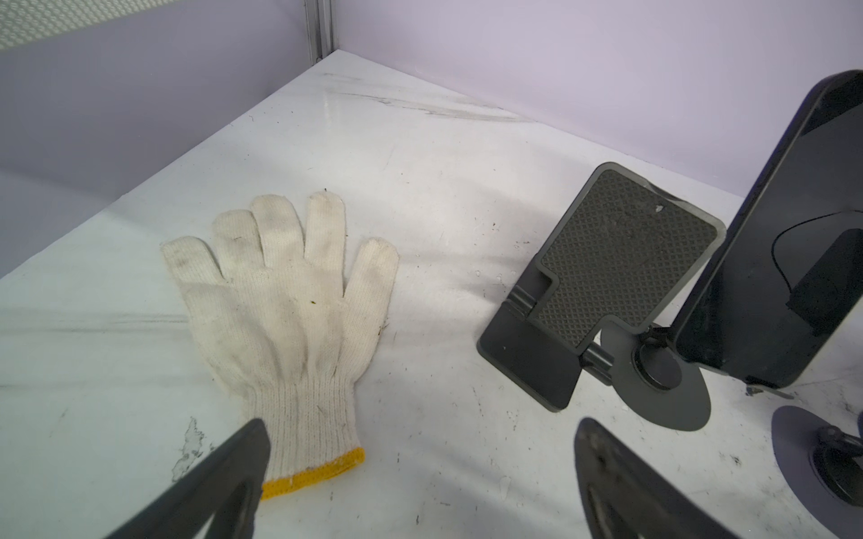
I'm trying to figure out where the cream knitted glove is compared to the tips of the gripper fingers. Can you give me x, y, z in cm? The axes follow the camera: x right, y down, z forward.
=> (-9.9, -2.9, 11.6)
